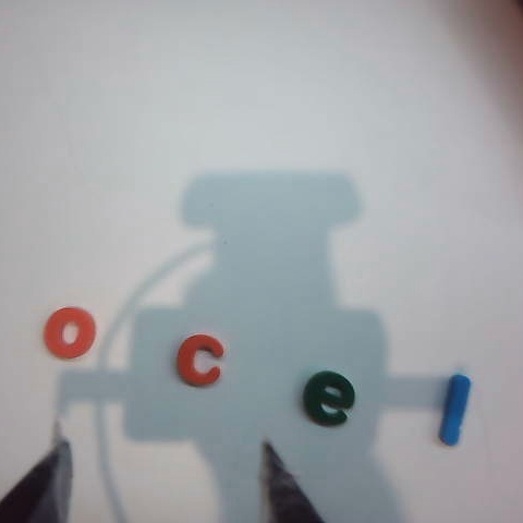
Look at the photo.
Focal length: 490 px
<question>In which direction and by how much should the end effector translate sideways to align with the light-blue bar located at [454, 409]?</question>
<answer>Right by 11.9 cm</answer>
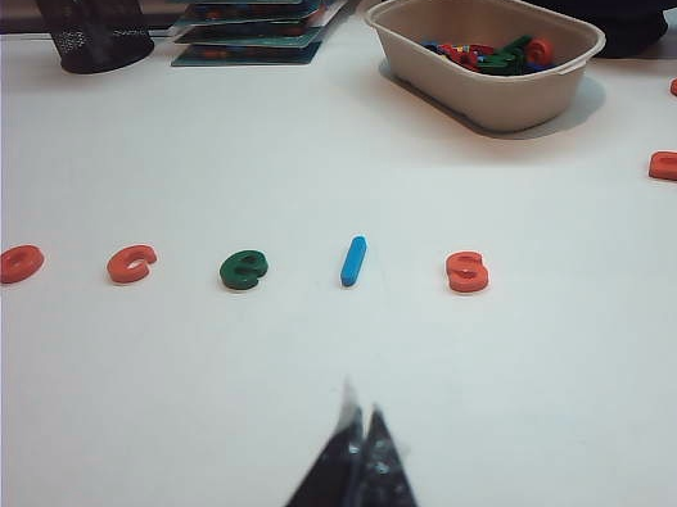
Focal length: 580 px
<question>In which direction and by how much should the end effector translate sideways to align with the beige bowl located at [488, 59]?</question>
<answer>Right by 5.5 cm</answer>
